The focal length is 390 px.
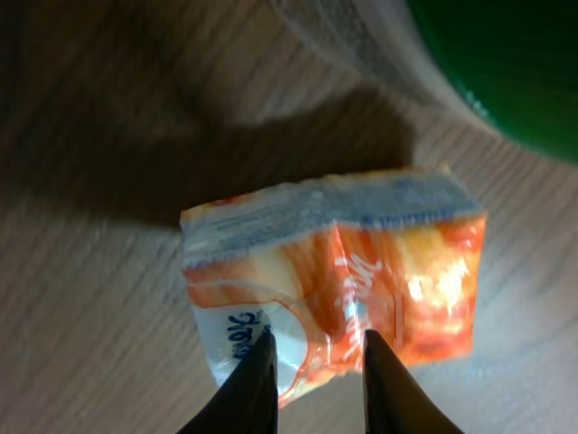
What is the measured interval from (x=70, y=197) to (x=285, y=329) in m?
0.06

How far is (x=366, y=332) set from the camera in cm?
8.8

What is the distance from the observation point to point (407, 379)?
0.217 ft

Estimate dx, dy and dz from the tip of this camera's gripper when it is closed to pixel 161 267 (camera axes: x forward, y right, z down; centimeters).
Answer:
(1.4, -4.1, -2.1)

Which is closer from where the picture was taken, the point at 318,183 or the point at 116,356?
the point at 318,183

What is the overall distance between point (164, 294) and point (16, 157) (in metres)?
0.05

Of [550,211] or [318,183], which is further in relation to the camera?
[550,211]

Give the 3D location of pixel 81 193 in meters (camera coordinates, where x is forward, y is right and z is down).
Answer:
(0.094, -0.048, -0.005)

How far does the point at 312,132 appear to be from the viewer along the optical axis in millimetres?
100

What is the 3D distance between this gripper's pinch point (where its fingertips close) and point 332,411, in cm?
8.3

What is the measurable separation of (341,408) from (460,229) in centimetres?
11.1

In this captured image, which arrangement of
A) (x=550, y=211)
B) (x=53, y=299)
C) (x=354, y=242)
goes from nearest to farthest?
(x=354, y=242) < (x=53, y=299) < (x=550, y=211)

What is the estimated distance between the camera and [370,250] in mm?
82

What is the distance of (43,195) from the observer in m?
0.09

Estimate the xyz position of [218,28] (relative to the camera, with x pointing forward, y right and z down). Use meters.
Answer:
(0.084, -0.015, -0.040)

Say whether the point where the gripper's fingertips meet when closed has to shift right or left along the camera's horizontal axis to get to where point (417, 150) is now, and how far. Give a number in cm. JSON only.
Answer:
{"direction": "right", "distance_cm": 3.0}

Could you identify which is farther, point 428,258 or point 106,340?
point 106,340

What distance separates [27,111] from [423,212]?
85 millimetres

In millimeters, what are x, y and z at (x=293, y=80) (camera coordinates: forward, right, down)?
(93, 1, -33)

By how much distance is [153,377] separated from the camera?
12.7 centimetres

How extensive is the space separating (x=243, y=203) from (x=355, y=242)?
0.03m

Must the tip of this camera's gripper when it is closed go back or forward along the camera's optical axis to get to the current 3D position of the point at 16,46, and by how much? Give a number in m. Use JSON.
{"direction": "back", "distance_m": 0.017}

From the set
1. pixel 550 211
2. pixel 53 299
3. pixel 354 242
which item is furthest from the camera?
pixel 550 211

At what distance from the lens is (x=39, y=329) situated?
108 millimetres

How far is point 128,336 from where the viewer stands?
0.12 meters

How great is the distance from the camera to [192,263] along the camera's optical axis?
7.9 centimetres

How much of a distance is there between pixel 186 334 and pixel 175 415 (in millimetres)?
37
